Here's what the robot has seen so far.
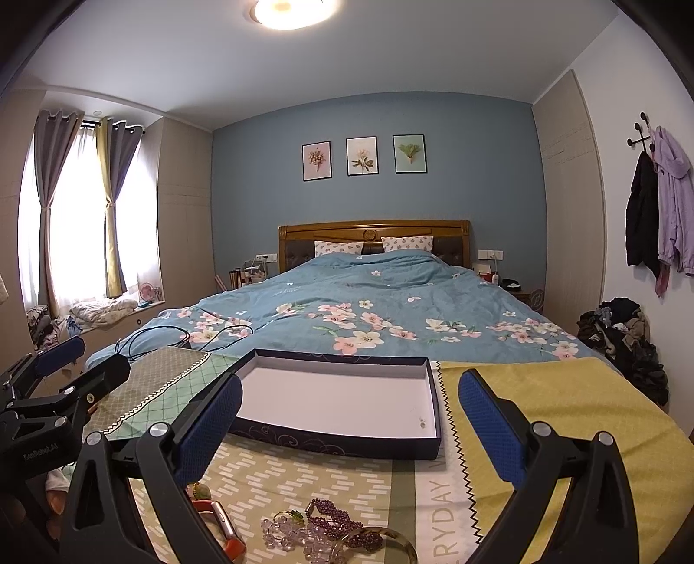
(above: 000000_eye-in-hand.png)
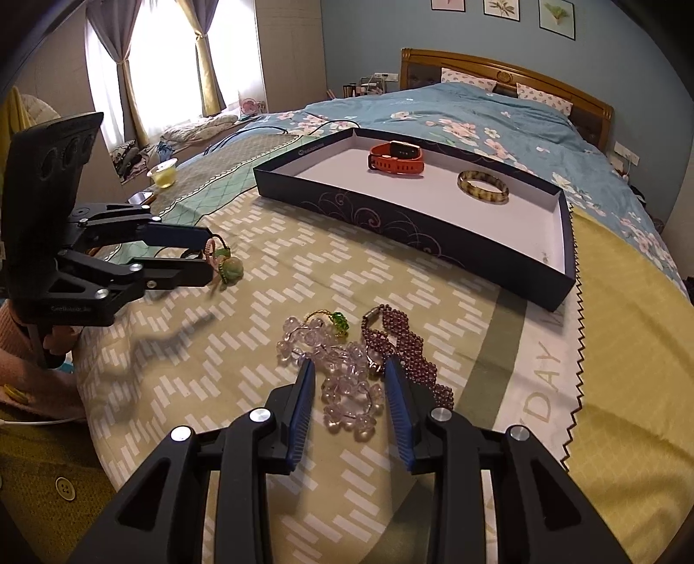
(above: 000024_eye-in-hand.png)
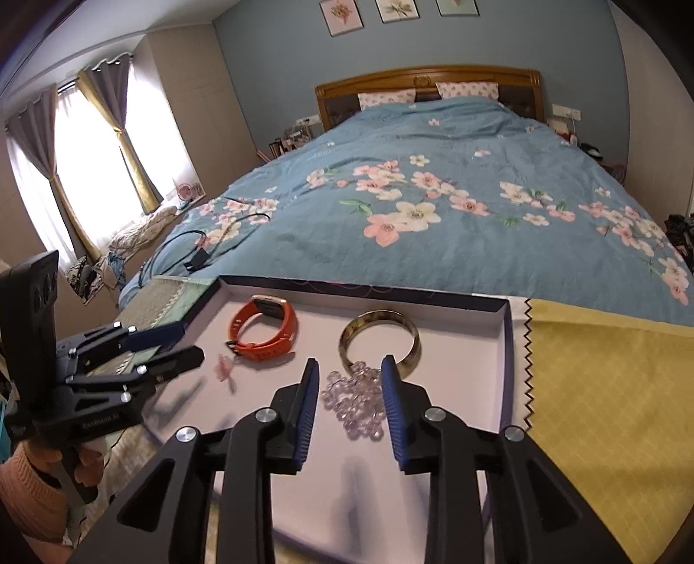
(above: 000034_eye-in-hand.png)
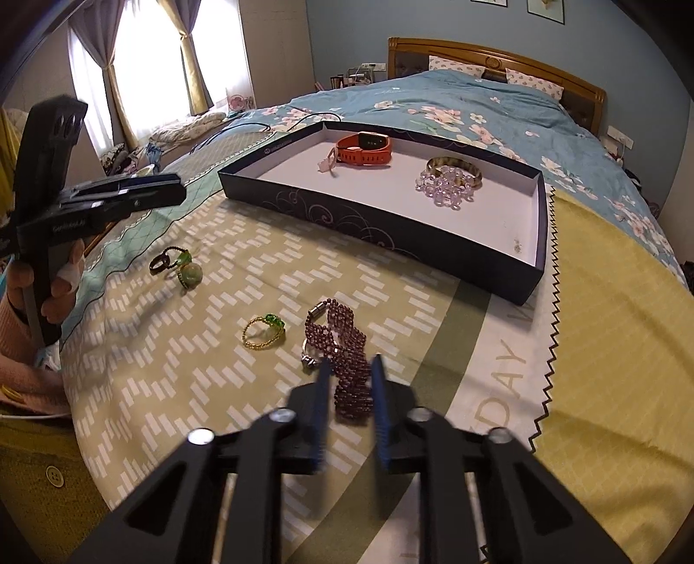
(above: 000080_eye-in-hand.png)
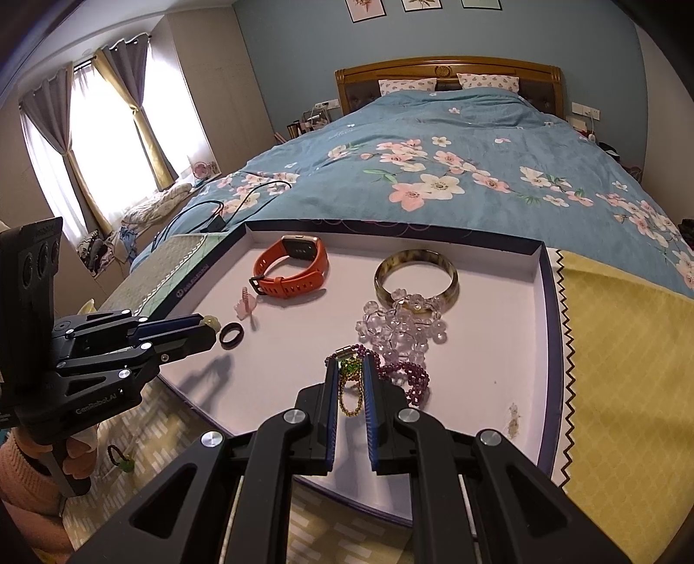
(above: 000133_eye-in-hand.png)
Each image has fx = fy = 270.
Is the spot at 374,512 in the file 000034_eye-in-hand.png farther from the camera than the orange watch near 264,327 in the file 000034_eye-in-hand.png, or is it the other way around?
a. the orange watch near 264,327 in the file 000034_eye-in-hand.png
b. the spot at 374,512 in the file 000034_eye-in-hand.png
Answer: a.
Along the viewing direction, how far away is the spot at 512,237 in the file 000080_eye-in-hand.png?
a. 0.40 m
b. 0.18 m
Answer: b.
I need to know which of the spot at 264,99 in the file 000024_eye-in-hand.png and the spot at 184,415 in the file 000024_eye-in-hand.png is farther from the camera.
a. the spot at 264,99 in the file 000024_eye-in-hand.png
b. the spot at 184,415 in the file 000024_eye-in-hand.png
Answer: a.
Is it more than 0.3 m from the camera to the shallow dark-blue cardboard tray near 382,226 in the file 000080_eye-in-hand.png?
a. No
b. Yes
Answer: a.
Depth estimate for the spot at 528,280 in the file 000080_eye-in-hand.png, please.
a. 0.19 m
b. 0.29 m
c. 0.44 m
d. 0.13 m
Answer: d.
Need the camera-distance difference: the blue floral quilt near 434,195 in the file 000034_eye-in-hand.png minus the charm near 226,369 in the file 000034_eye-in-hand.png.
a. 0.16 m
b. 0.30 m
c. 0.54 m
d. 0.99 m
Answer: b.
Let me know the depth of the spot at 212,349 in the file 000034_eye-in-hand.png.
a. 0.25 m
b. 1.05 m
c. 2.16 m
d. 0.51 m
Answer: a.
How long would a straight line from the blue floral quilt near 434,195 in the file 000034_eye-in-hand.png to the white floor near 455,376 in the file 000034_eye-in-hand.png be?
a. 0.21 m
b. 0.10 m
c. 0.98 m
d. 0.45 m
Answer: d.
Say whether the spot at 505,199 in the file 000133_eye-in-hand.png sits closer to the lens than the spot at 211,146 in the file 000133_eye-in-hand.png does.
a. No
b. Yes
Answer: b.
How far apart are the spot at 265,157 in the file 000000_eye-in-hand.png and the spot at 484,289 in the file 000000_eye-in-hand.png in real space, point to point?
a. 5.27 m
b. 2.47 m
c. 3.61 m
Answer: b.
